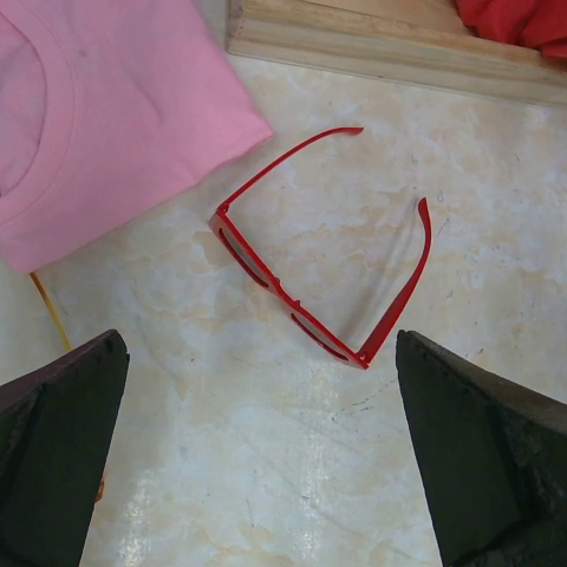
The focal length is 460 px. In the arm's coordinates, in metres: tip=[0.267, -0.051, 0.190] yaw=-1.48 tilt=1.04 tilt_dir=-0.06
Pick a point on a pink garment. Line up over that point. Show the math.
Pink garment: at (119, 103)
Where the gripper would land: (201, 348)
Offset right in the image ~ -0.059 m
Offset up in the image ~ 0.155 m
Image right, in the arm's axes = (cos(yaw), sin(yaw)) = (cos(-1.48), sin(-1.48)) = (0.091, -0.996)
Image up, in the arm's axes = (-sin(yaw), cos(yaw)) = (0.996, 0.091)
Move = offset right * image right + offset up * image up = -0.059 * (0.091, -0.996) + 0.155 * (0.996, 0.091) = (0.149, 0.073) m
New position = tip + move = (0.267, -0.051) + (0.149, 0.073) = (0.416, 0.022) m
Distance to move = sqrt(0.149**2 + 0.073**2) = 0.166 m
Lined up before moving (within 0.02 m)? 0.166 >= 0.02, so no
